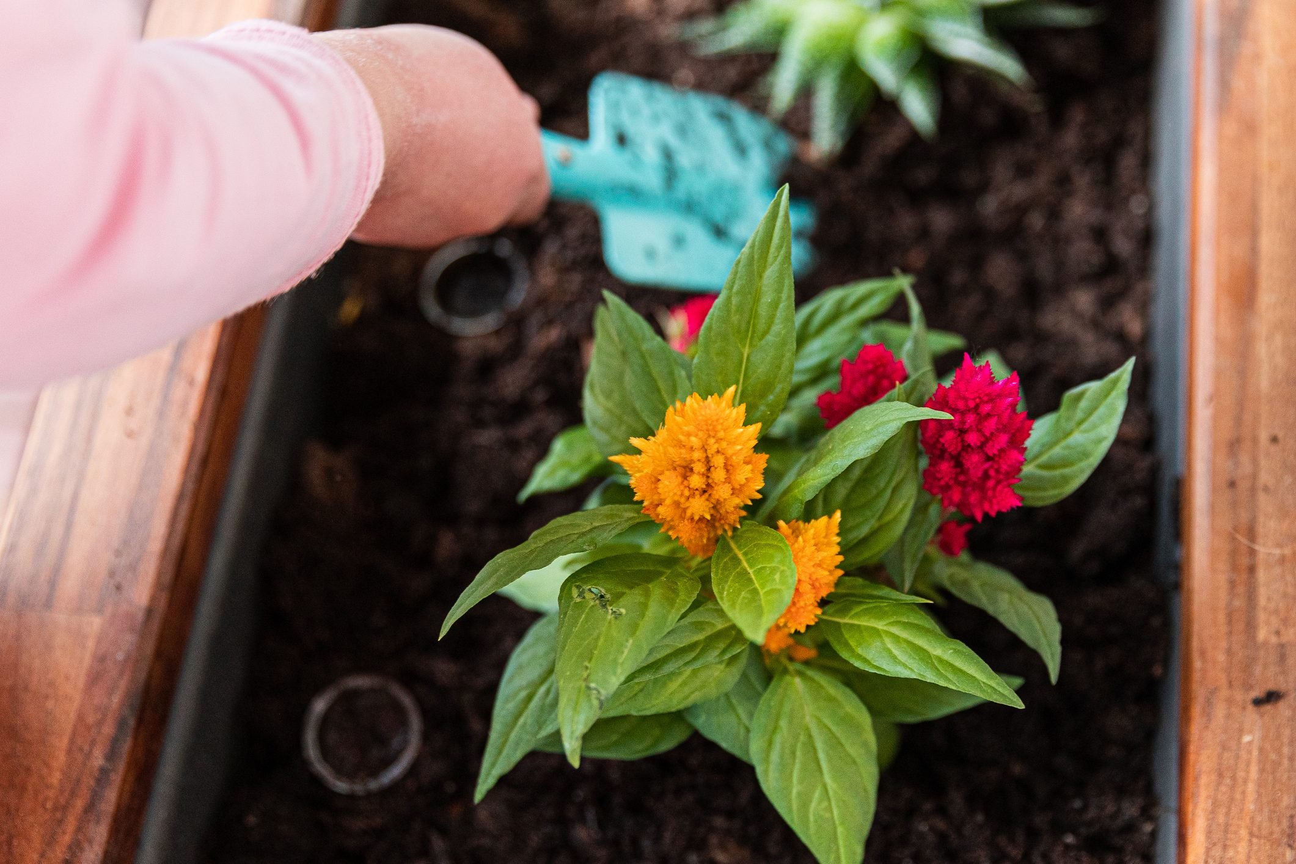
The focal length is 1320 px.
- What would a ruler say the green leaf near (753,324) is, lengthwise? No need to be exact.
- Probably 6 centimetres.
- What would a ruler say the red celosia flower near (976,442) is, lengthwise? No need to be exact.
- Probably 4 centimetres.
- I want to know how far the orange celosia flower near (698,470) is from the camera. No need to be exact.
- The camera is 32 centimetres from the orange celosia flower near (698,470).
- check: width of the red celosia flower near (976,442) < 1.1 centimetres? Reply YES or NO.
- NO
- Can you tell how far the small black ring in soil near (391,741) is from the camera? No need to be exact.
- The small black ring in soil near (391,741) sits about 46 centimetres away.
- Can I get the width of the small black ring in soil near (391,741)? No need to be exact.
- Around 4 centimetres, I'd say.
